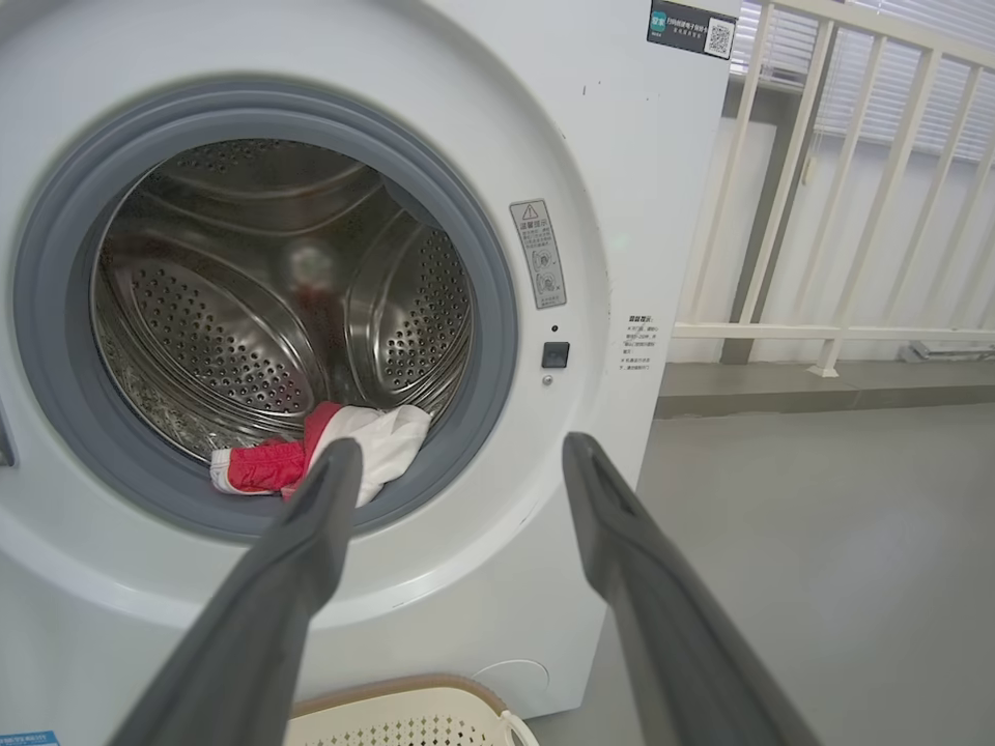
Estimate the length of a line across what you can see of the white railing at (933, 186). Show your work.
Actual size ≈ 94.2 cm
Endpoints: (896, 341), (968, 45)
Size in the image = √((968 − 896)² + (341 − 45)²) = 305 px
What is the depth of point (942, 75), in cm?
147.1
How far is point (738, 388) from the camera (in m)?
1.599
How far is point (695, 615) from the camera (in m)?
0.065
